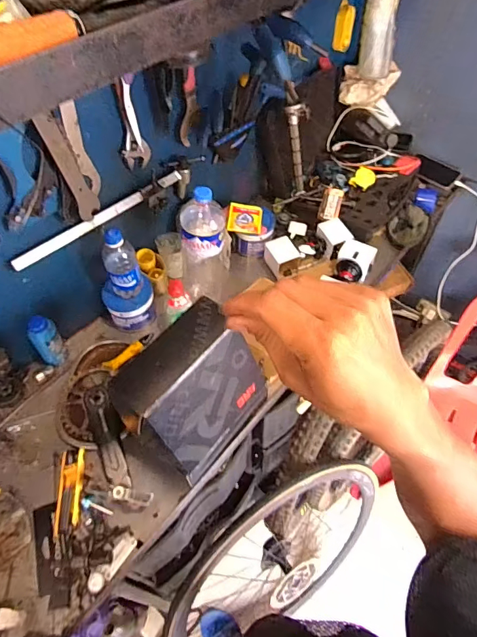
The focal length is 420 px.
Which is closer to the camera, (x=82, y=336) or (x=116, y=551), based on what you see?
(x=116, y=551)

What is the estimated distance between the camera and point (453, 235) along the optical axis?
1.32m

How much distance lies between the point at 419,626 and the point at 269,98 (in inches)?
36.50

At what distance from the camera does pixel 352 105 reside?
1.18 metres

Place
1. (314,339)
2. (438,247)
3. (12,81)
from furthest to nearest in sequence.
(438,247) → (12,81) → (314,339)

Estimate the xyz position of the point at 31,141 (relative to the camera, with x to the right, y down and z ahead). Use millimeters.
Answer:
(-309, -265, 605)

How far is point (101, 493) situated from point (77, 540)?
2.83 inches

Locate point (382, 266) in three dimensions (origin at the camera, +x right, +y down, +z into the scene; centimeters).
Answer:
(35.6, -13.1, 103.0)

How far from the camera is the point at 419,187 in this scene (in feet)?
3.88

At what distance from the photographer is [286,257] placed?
96.7 centimetres

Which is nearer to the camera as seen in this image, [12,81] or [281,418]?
[12,81]

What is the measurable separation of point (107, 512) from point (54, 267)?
1.429ft

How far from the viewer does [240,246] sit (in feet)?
3.41

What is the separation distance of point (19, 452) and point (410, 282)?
126.9 cm

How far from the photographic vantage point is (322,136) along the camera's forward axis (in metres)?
1.18

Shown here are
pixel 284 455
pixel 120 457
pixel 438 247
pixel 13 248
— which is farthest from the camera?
pixel 438 247

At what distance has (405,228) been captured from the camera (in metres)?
1.10

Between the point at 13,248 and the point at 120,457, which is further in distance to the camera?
the point at 120,457

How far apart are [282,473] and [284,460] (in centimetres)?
4.3

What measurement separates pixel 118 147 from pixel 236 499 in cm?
81.0

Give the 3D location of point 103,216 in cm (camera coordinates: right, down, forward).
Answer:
(-25.0, -19.1, 76.6)

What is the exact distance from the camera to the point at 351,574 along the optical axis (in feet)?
4.29

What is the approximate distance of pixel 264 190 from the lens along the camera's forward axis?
115.4cm
